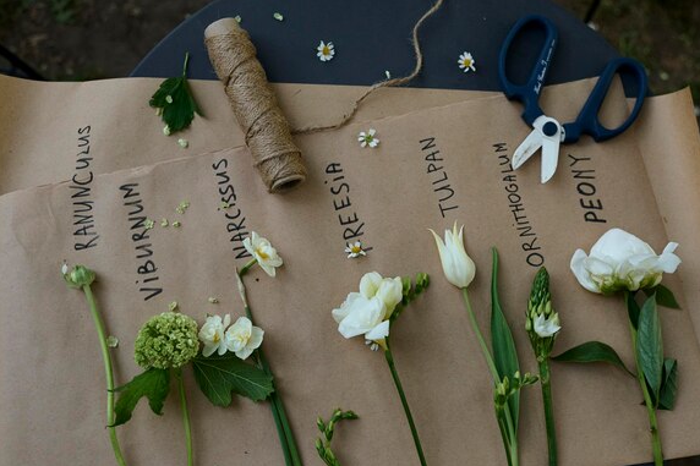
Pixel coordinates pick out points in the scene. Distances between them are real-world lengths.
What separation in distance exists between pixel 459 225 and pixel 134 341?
0.37 m

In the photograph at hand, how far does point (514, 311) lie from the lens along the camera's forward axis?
2.57ft

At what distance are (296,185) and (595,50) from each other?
38cm

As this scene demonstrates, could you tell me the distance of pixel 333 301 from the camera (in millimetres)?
782

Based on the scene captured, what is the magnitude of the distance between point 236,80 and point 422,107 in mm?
211

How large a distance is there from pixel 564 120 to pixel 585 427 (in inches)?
13.4

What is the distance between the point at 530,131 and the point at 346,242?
0.81 feet

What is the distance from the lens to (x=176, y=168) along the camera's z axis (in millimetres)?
798

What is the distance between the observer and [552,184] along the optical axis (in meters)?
0.81

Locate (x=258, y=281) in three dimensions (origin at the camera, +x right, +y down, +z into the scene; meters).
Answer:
(-0.10, 0.05, 0.78)

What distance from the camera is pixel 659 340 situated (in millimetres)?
745

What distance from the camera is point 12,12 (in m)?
1.37

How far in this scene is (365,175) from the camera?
81 cm

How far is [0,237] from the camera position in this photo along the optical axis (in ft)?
2.57

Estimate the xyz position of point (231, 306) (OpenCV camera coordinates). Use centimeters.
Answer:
(-13, 8, 78)

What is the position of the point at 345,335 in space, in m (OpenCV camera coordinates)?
(0.00, 0.10, 0.73)

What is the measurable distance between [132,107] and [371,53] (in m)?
0.27

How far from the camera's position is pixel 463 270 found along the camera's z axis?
0.76m
